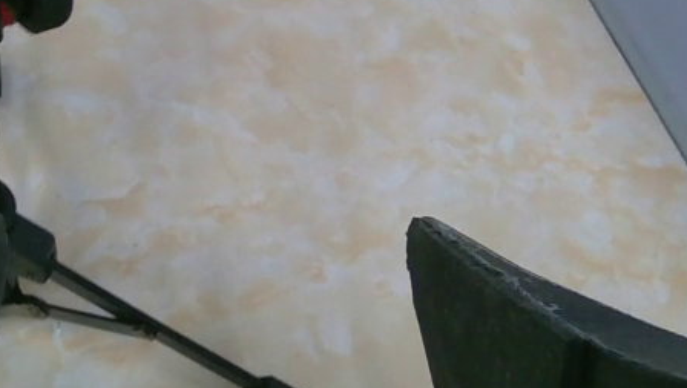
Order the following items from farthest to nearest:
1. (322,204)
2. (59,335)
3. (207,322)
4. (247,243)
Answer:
1. (322,204)
2. (247,243)
3. (207,322)
4. (59,335)

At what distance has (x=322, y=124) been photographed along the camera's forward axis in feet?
1.05

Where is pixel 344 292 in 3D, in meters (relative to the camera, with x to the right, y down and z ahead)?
(-0.001, 0.039, 0.276)

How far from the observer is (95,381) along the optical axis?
0.742ft

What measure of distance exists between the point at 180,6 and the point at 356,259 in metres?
0.16

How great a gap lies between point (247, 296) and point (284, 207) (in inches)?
1.78

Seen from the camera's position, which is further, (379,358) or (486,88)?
(486,88)

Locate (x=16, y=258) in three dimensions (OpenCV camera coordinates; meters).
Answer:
(-0.092, 0.019, 0.177)

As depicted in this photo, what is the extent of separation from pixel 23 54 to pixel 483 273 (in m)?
0.26

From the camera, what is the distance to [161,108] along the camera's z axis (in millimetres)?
296

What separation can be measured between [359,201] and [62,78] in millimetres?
147

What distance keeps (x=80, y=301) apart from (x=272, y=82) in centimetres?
14.3

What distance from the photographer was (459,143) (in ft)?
1.11

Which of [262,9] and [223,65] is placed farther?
[262,9]

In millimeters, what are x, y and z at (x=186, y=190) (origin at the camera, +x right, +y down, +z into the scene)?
(-67, -1, 277)

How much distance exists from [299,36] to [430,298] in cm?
23.5

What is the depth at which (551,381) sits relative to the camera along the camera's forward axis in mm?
94

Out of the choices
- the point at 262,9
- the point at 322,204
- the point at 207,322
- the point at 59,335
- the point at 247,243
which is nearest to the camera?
the point at 59,335

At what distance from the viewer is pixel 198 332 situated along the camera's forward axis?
0.25 m

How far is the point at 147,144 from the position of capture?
28.3 centimetres

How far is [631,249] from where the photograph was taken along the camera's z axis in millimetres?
335

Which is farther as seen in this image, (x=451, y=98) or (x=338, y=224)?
(x=451, y=98)

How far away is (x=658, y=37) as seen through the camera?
475 millimetres
